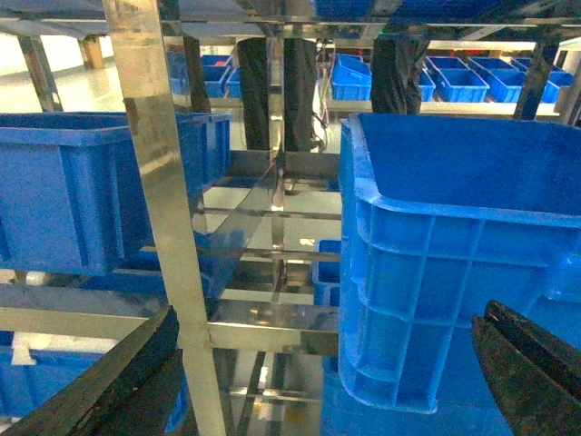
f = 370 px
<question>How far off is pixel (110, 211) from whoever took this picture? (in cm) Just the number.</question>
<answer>44.5</answer>
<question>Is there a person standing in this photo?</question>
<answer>No</answer>
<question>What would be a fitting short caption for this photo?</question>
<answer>Blue plastic bins on a metal rack</answer>
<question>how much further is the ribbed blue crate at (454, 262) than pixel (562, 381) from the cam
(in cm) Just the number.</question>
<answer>14.7</answer>
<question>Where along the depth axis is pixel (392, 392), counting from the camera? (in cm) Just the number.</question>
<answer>26.6</answer>
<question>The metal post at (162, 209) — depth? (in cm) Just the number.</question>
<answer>32.0</answer>
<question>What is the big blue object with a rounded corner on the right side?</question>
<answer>A plastic bin</answer>
